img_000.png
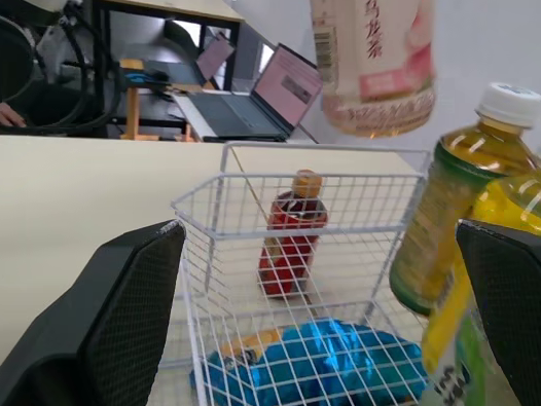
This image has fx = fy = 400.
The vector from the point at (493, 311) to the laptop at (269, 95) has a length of 1250 millimeters.
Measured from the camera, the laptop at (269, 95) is 1278 millimeters away.
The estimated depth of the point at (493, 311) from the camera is 84 millimeters.
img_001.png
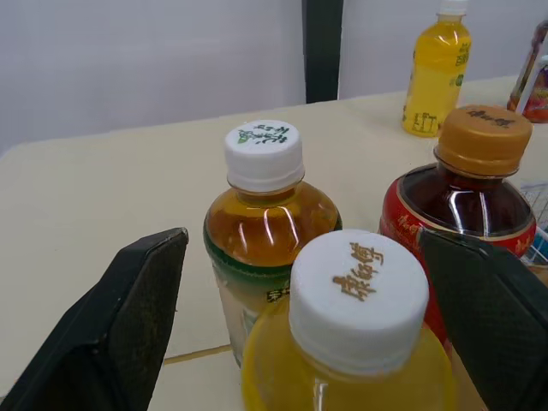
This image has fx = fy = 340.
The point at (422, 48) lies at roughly 390 millimeters from the camera.
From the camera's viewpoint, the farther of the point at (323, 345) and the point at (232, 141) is the point at (232, 141).
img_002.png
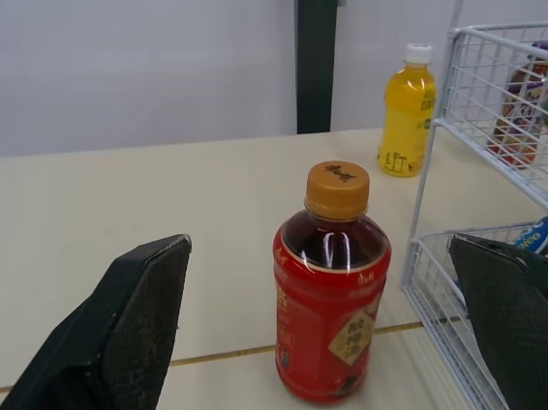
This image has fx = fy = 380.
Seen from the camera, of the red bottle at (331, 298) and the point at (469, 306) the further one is the red bottle at (331, 298).
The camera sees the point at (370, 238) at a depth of 186 millimeters.
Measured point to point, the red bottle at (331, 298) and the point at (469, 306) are 94 millimeters apart.
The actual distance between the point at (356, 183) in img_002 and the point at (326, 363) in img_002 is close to 105 millimeters.
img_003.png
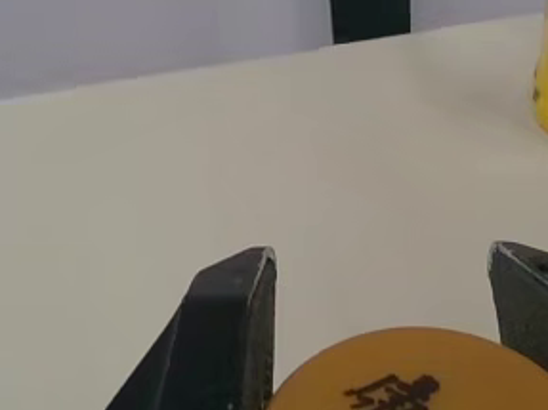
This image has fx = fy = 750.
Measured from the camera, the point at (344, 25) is 626 millimeters away.
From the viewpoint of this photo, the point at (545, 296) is 80 millimeters away.
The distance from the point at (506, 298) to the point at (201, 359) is 43 millimeters.
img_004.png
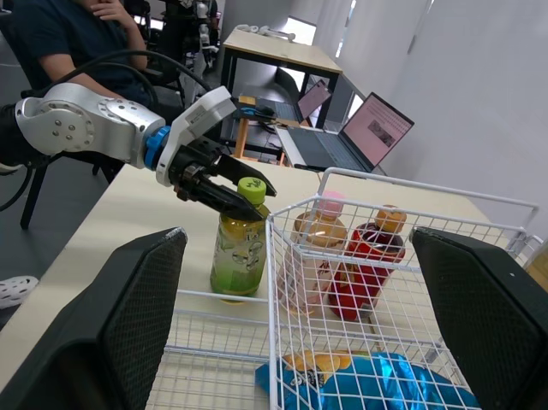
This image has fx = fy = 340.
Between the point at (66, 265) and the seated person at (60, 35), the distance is 960 millimeters.
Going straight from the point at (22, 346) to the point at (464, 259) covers 382 millimeters.
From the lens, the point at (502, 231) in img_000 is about 86 millimeters away.
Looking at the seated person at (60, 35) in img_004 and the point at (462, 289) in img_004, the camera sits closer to the point at (462, 289) in img_004.
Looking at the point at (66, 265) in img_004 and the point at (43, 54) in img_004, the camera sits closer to the point at (66, 265) in img_004.
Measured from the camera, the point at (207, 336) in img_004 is 355 millimeters away.
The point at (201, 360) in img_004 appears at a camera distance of 330 millimeters.
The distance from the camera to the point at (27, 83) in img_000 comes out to 294 millimeters.
